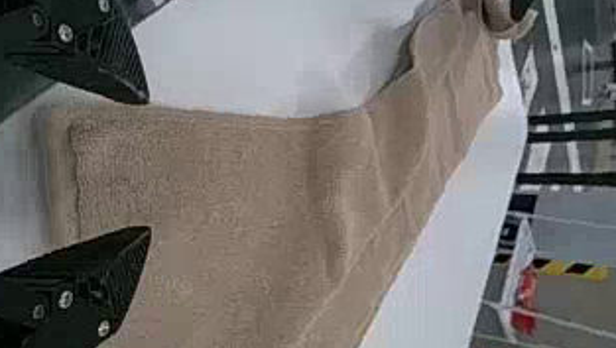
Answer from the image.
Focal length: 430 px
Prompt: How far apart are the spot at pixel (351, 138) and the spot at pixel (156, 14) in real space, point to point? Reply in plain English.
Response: Just about 0.165 metres.

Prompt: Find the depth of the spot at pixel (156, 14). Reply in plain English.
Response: 0.250 metres, roughly.

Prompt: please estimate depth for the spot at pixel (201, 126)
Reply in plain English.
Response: The depth is 0.268 metres.

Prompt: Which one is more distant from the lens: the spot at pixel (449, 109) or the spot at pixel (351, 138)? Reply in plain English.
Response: The spot at pixel (449, 109) is deeper.

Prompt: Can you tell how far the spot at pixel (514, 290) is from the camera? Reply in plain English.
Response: It's 1.985 metres away.

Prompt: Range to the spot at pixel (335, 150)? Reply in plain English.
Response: Somewhere near 0.333 metres.

